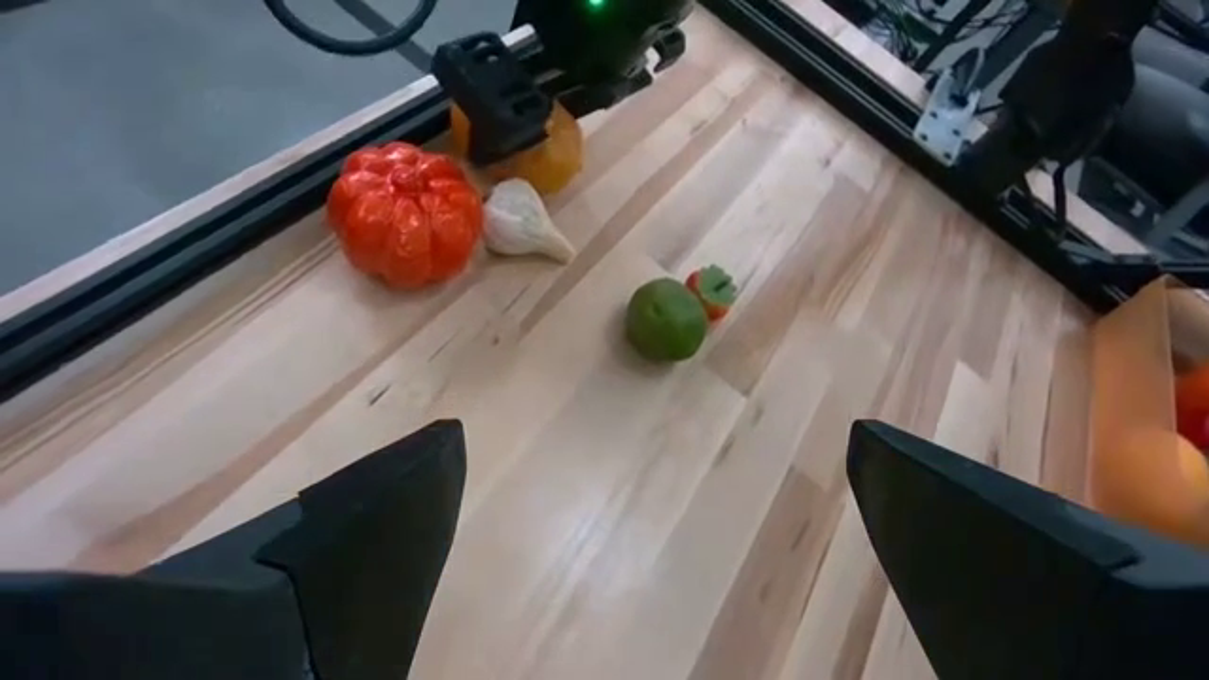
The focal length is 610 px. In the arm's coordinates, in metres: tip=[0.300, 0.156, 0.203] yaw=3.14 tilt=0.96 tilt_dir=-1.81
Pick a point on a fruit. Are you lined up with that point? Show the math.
Fruit: at (665, 312)
Going straight down, the gripper lands at: (485, 626)
Offset right in the picture ~ 0.082 m
Offset up in the picture ~ 0.166 m
Picture right, in the arm's axes = (cos(yaw), sin(yaw)) = (cos(3.14), sin(3.14)) = (-1.000, 0.002)
Picture up, in the arm's axes = (-sin(yaw), cos(yaw)) = (-0.002, -1.000)
Move = offset right * picture right + offset up * picture up = 0.082 * (-1.000, 0.002) + 0.166 * (-0.002, -1.000) = (-0.082, -0.166) m
Goal = tip + move = (0.300, 0.156) + (-0.082, -0.166) = (0.218, -0.010) m
Distance to move = sqrt((-0.082)**2 + (-0.166)**2) = 0.185 m
Lined up (within 0.02 m)? 0.185 >= 0.02, so no
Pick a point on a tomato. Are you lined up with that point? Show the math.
Tomato: at (405, 204)
Going straight down, the gripper lands at: (485, 626)
Offset right in the picture ~ -0.069 m
Offset up in the picture ~ 0.186 m
Picture right, in the arm's axes = (cos(yaw), sin(yaw)) = (cos(3.14), sin(3.14)) = (-1.000, 0.002)
Picture up, in the arm's axes = (-sin(yaw), cos(yaw)) = (-0.002, -1.000)
Move = offset right * picture right + offset up * picture up = -0.069 * (-1.000, 0.002) + 0.186 * (-0.002, -1.000) = (0.069, -0.186) m
Goal = tip + move = (0.300, 0.156) + (0.069, -0.186) = (0.369, -0.030) m
Distance to move = sqrt(0.069**2 + (-0.186)**2) = 0.198 m
Lined up (within 0.02 m)? 0.198 >= 0.02, so no
